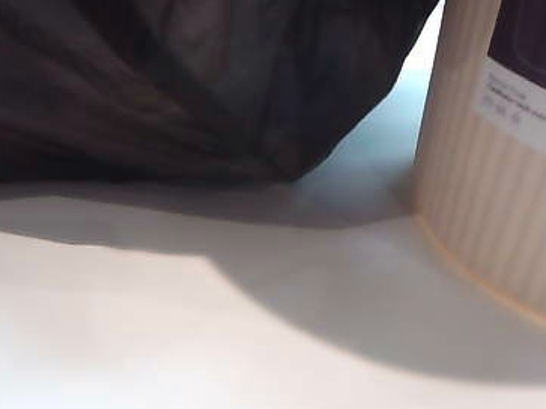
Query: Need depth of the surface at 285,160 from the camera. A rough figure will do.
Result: 29 cm
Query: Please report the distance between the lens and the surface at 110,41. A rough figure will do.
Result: 26 cm
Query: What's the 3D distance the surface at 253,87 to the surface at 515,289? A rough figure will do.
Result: 14 cm
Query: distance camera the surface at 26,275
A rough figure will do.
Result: 29 cm
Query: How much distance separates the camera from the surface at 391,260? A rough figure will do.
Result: 32 cm
